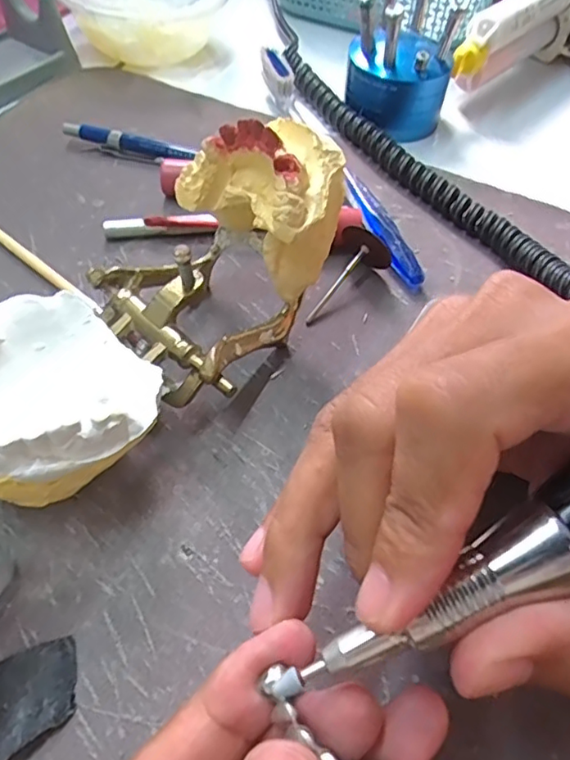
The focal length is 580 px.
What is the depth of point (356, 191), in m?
0.293
